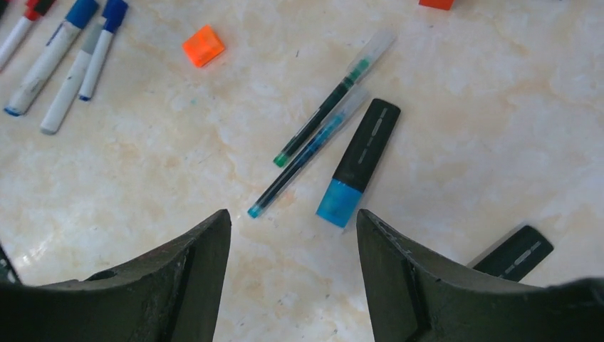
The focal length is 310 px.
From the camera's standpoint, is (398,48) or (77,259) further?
(77,259)

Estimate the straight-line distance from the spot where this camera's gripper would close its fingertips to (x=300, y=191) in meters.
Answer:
0.114

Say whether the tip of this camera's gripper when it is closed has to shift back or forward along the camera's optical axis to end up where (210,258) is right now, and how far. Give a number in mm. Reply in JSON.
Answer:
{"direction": "back", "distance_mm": 38}

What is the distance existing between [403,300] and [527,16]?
0.261 metres

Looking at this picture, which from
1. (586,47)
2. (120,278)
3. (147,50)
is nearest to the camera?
(120,278)

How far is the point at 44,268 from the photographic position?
0.309 m

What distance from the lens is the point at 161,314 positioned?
0.072m

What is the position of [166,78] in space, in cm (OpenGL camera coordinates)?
(-12.8, 8.9, -29.0)

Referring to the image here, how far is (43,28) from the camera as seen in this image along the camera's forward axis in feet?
1.037

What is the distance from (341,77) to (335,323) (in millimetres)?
205

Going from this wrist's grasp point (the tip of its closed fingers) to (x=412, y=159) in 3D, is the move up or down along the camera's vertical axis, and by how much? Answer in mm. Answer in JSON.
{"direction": "up", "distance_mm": 31}

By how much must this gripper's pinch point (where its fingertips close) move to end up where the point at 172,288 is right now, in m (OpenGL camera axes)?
(-0.029, -0.009, 0.070)

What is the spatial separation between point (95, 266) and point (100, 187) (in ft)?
0.252

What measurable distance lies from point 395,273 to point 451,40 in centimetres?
22.4

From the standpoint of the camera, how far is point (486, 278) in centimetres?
7.1

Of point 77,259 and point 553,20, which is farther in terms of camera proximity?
point 77,259

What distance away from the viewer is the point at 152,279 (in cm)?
6.9

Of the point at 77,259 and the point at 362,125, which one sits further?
the point at 77,259

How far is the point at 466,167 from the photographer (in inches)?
9.44

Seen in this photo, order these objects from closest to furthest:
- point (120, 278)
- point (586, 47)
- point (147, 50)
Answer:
point (120, 278), point (586, 47), point (147, 50)

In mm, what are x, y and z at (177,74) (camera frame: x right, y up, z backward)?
(-117, 92, -287)

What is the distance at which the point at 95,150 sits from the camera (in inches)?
11.88

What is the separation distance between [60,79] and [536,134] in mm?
438

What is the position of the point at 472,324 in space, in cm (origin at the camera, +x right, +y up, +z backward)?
(3.1, -2.7, -5.5)

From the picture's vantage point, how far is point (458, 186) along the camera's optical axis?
0.789 feet

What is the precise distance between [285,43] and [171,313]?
0.798 feet

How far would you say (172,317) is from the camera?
0.259 feet
